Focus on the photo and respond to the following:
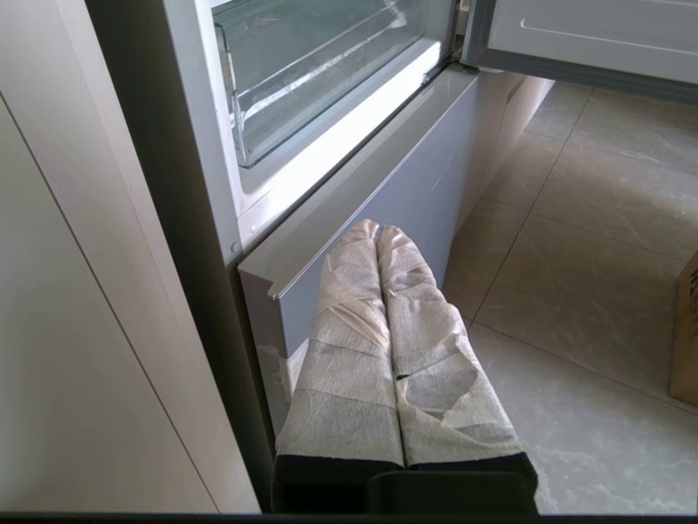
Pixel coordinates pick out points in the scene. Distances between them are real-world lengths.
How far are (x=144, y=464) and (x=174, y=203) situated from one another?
0.284 m

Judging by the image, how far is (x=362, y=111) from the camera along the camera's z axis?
0.618 m

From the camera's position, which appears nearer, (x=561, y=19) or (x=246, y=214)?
(x=246, y=214)

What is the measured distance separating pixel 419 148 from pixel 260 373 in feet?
1.177

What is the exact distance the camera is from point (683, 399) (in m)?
1.268

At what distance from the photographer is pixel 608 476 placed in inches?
44.29

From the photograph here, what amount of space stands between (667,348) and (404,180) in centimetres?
118.2

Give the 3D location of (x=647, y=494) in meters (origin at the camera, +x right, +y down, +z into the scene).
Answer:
(0.671, 0.524, 1.094)

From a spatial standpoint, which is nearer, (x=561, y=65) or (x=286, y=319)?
(x=286, y=319)

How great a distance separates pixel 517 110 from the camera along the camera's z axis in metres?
1.780

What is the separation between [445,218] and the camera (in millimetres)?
951

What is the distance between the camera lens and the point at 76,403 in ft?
1.239

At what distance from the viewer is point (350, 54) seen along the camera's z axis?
635 mm

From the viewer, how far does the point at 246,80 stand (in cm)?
44.5

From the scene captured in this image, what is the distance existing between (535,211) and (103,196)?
1.766 metres

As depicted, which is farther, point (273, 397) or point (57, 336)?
point (273, 397)

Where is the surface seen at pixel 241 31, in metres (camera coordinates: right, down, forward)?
(-0.097, -0.205, 0.428)

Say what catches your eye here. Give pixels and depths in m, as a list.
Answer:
- drawer (304, 92): 0.543 m
